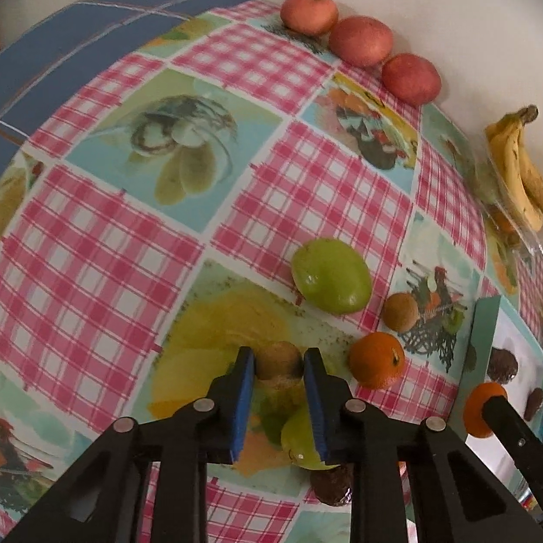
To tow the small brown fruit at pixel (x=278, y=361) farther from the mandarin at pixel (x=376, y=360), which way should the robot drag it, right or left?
left

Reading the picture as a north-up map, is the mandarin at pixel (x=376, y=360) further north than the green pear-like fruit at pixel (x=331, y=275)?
no

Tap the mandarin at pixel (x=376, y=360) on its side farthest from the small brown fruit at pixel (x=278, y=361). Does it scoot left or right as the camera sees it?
left

